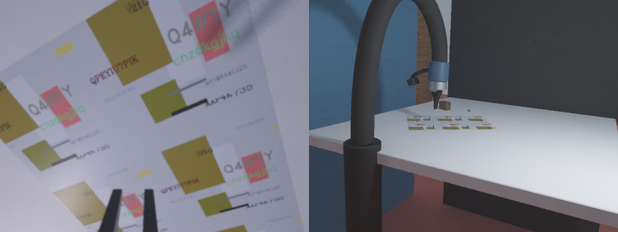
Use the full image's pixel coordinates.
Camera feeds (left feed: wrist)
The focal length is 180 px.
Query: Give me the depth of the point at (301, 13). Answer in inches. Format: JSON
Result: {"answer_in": 4.1}
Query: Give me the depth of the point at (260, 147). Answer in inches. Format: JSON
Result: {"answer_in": 5.8}
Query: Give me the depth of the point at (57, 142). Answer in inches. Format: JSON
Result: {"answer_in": 5.9}
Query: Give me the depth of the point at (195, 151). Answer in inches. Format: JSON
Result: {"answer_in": 5.9}
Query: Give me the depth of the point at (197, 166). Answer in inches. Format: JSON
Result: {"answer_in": 6.2}
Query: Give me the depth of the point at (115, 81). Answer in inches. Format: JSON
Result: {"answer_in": 4.9}
